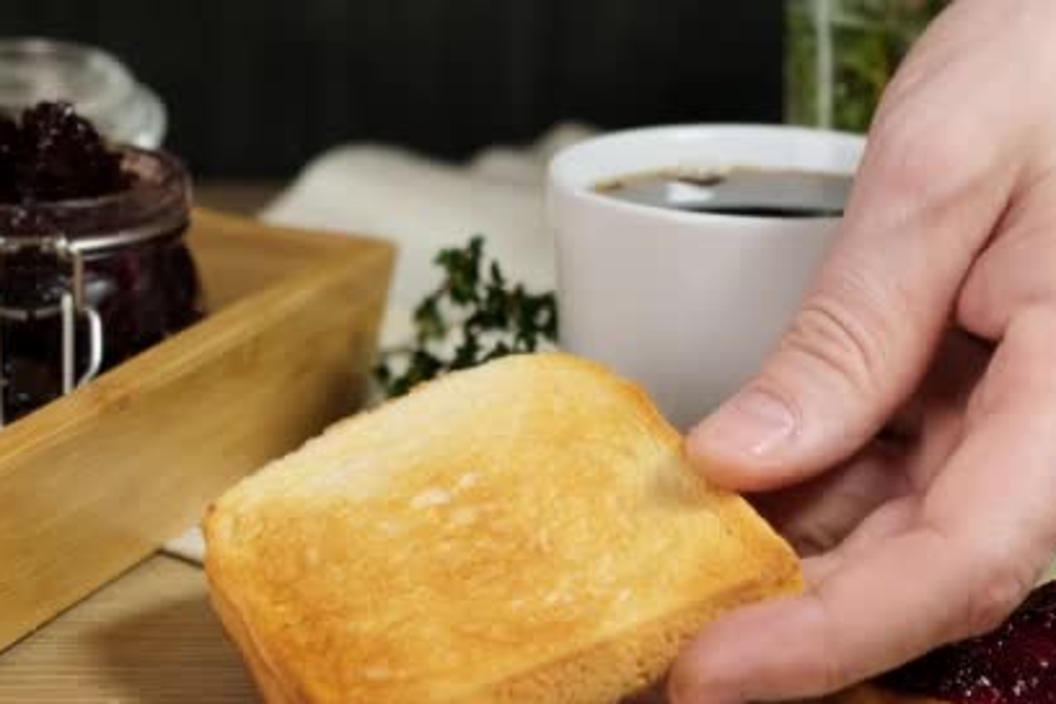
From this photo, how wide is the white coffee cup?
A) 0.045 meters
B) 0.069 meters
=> B
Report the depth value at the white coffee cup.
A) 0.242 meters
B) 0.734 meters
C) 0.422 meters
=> B
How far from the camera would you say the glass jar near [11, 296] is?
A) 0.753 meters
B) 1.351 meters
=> A
